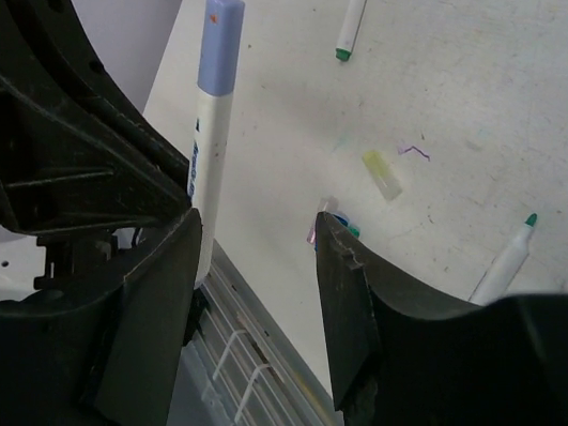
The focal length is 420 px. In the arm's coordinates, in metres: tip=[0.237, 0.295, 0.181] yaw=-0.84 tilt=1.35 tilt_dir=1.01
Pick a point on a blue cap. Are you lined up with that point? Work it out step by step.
Blue cap: at (224, 19)
Spot straight below the gripper: (477, 261)
Error right in the image ≈ 0.026 m (measured parallel to the ground, though from here the point appears left of the landing spot)
Error up in the image ≈ 0.055 m
Image right, in the arm's axes = (cos(yaw), sin(yaw)) = (cos(-0.84), sin(-0.84)) = (0.667, -0.745)
Image up, in the arm's axes = (-sin(yaw), cos(yaw)) = (0.745, 0.667)
Move = error right × image right + error up × image up = 0.026 × (0.667, -0.745) + 0.055 × (0.745, 0.667) = (0.058, 0.017) m
Goal = tip + move = (0.237, 0.295) + (0.058, 0.017) = (0.295, 0.312) m
Distance to move = √(0.058² + 0.017²) = 0.060 m
Lined up (within 0.02 m)? 0.060 ≥ 0.02, so no
